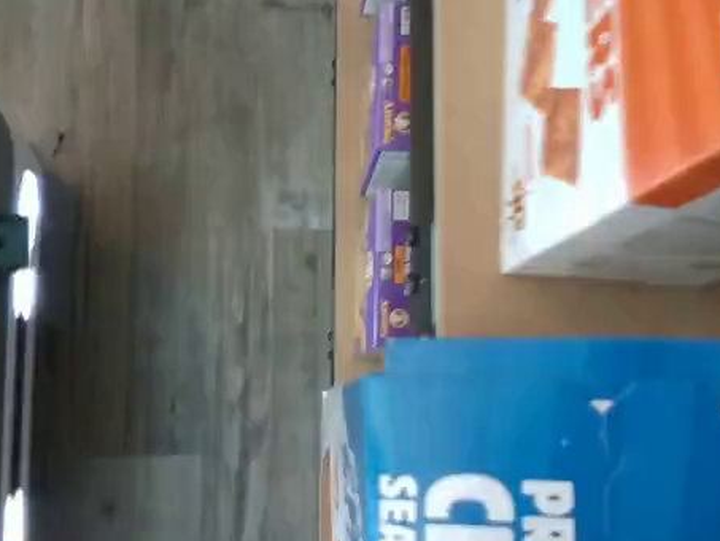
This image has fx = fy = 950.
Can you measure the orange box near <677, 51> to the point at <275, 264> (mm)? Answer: About 882 millimetres
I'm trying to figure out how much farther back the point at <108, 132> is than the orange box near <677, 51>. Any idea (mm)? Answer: About 871 millimetres
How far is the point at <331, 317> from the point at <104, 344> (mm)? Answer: About 244 millimetres
